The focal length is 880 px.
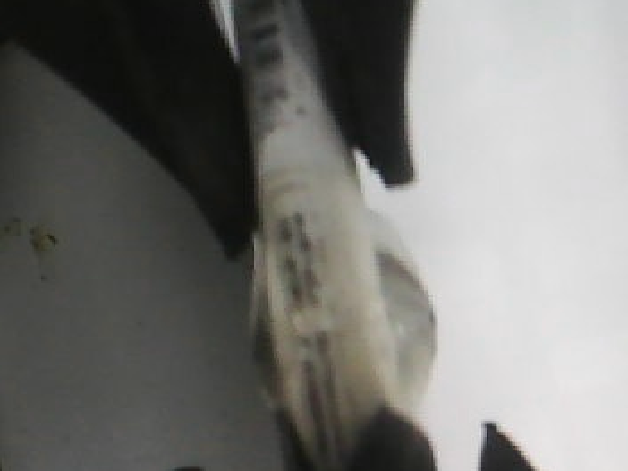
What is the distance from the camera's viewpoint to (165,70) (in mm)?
106

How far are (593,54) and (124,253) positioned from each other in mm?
866

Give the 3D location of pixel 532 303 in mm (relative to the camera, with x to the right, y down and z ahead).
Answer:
(86, 27, 346)

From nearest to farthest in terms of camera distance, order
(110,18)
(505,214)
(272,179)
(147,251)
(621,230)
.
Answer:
(110,18), (272,179), (621,230), (505,214), (147,251)

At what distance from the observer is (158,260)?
1141 millimetres

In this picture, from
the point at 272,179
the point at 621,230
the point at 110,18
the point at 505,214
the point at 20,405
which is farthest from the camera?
the point at 20,405

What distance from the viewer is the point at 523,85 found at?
0.362 meters

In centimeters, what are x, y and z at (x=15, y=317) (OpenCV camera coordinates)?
(-36.1, 10.0, 107.5)

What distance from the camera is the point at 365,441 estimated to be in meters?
0.104

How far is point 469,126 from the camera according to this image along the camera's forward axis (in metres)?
0.374

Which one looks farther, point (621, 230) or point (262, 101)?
point (621, 230)

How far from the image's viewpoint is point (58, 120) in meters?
1.171

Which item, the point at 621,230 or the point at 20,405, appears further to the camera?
the point at 20,405

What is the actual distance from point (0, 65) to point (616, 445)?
1047 mm

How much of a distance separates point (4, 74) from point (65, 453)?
49.7cm

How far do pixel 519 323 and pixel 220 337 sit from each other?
0.810 meters

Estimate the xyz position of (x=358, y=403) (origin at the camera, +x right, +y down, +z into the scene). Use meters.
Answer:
(0.005, 0.021, 0.106)

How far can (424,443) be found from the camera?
4.24 inches

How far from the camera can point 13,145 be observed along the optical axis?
3.751 feet

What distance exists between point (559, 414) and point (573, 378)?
1.5 cm

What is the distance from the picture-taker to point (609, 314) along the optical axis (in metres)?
0.327

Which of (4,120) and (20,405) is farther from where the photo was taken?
(4,120)

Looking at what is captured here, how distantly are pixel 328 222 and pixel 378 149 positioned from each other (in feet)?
0.055
